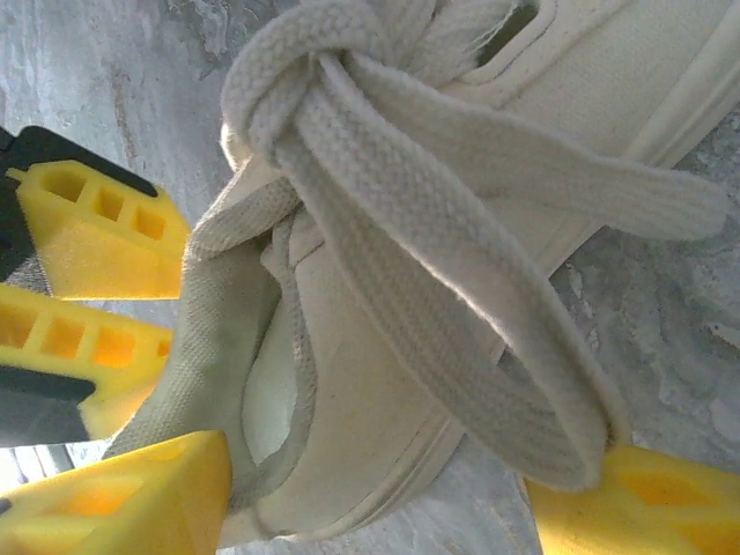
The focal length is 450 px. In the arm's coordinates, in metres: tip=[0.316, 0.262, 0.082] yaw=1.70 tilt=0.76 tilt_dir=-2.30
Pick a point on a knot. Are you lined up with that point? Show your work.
Knot: pixel (271, 75)
Spot straight below the gripper: (480, 401)
Gap right in the image ≈ 0.007 m (as if seen from straight overhead; perspective puts the point's pixel left of the landing spot)
Gap up in the image ≈ 0.061 m
Image right, in the arm's axes = (cos(yaw), sin(yaw)) = (cos(1.70), sin(1.70)) = (-0.129, 0.992)
Image up, in the arm's axes = (-sin(yaw), cos(yaw)) = (-0.992, -0.129)
Move = gap right × image right + gap up × image up = 0.007 × (-0.129, 0.992) + 0.061 × (-0.992, -0.129) = (-0.061, -0.001) m
Goal = tip + move = (0.316, 0.262) + (-0.061, -0.001) = (0.255, 0.261) m
Length of the move = √((-0.061)² + (-0.001)²) = 0.061 m
Lined up (within 0.02 m)? 0.061 ≥ 0.02, so no
